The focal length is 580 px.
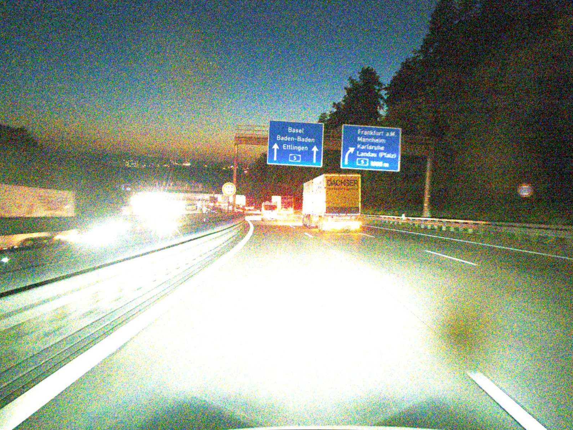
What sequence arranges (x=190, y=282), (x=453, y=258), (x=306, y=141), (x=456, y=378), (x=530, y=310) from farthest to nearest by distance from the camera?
(x=306, y=141) → (x=453, y=258) → (x=190, y=282) → (x=530, y=310) → (x=456, y=378)

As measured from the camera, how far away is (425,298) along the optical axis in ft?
33.0

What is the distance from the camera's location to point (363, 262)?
17.6m

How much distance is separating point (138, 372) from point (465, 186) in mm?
51847

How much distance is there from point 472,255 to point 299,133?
120 ft

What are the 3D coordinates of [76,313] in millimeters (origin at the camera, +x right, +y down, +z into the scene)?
(-2967, 1324, 8313)

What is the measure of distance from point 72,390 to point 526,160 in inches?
1633

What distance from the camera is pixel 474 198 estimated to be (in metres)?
47.9

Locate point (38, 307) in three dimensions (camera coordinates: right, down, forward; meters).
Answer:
(-2.65, 0.94, 6.30)

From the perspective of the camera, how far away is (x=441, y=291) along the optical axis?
36.4 feet

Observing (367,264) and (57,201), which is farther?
(57,201)

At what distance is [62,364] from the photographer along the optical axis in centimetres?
606

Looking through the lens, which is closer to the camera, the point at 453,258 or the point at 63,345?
the point at 63,345

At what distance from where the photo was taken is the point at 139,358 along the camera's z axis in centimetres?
622

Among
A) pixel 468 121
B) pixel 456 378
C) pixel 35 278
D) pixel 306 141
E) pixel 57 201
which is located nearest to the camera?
pixel 456 378

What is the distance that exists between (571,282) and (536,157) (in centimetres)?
2923

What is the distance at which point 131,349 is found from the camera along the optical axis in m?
6.61

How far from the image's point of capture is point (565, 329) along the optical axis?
7448mm

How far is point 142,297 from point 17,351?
4.14 m

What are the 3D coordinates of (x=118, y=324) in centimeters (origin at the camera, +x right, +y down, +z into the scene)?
(-231, 144, 807)

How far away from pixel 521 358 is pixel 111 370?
13.8 ft

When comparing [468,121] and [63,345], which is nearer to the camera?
[63,345]

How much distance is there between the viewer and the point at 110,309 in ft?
30.0
